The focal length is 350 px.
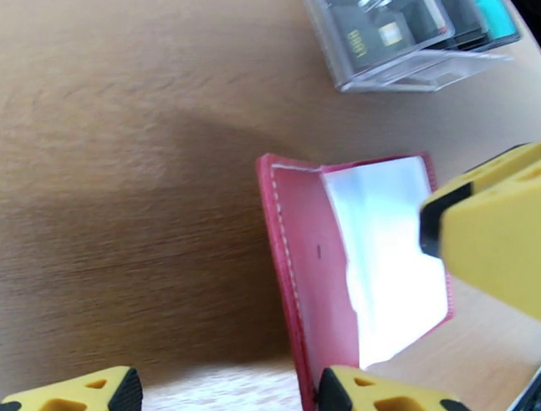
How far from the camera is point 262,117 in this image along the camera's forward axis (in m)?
0.152

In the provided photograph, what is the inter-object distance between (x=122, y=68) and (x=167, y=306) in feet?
0.324

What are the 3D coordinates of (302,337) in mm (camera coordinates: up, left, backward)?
(-35, -9, -88)

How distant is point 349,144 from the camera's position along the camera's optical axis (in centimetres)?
17.0

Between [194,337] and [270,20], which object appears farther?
[270,20]

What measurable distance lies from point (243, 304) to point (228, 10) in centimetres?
13.6

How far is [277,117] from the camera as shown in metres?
0.155

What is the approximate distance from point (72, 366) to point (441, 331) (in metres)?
0.199

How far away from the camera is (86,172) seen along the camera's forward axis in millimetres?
120

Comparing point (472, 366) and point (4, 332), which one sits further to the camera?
point (472, 366)

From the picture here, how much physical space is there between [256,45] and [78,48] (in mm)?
82

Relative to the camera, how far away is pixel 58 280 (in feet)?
0.364

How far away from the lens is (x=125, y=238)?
12.4cm

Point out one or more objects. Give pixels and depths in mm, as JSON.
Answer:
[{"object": "counter", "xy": [84, 152], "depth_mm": 120}]

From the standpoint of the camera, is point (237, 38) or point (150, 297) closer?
point (150, 297)

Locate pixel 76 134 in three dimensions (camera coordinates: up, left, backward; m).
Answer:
(0.028, 0.074, -0.119)

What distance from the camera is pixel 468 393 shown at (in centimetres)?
19.9

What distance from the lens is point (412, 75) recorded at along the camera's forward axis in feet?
0.573
